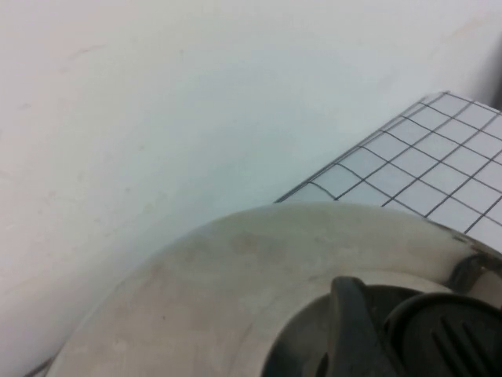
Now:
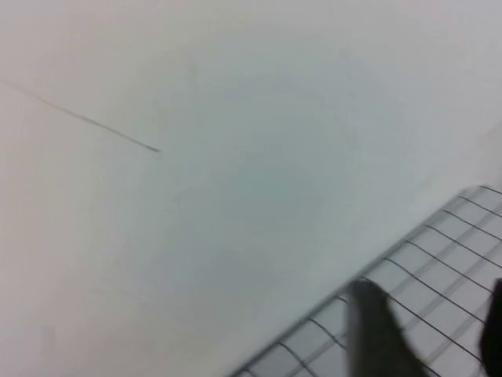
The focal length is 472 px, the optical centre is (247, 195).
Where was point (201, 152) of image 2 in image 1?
out of view
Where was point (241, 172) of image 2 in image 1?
[163, 22]
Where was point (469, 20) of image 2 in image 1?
out of view
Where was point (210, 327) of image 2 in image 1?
[139, 225]
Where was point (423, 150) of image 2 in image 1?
[386, 36]
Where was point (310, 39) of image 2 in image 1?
out of view
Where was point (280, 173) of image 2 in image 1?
[215, 34]
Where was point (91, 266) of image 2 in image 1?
out of view
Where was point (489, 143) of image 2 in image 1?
[456, 41]
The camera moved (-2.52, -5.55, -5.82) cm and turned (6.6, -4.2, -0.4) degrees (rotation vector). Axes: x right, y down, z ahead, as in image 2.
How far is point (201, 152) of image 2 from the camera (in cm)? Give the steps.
Match in image 1: out of view, so can't triangulate
Depth by eye ≈ 33.3 cm
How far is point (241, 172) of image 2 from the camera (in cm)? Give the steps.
Match in image 1: (163, 22)
Lens distortion: small
Without the rotation = (163, 22) rotated by (-6.6, 4.2, 0.4) degrees = (202, 82)
Parallax in y = 82 - 172 = -90 px
Pixels from centre = 82 - 195 = -113 px
Depth = (focal length · move down - pixels from centre · move ahead) / parallax = (472 · (-5.55) - (-113) · (-5.82)) / (-90) = (-2619.6 - 657.66) / (-90) = -3277.26 / (-90) = 36.4 cm
